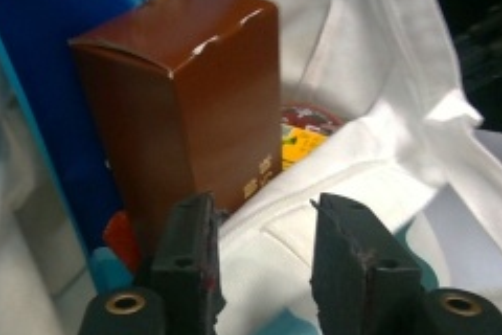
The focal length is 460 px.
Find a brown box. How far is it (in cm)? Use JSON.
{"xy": [187, 101], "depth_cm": 14.7}
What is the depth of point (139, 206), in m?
0.199
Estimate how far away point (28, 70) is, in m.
0.145
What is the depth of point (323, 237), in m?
0.097
